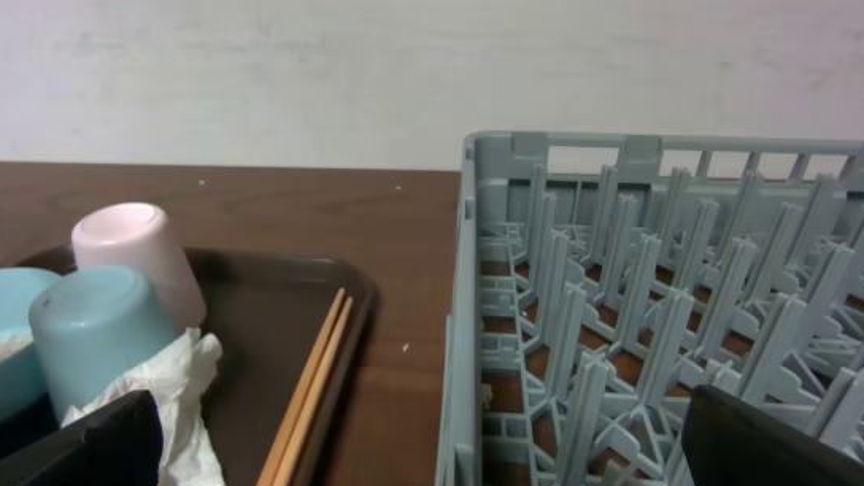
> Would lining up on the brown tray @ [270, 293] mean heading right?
no
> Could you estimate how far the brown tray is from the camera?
40.2 cm
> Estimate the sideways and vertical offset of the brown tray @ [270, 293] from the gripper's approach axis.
12.0 cm left and 13.0 cm down
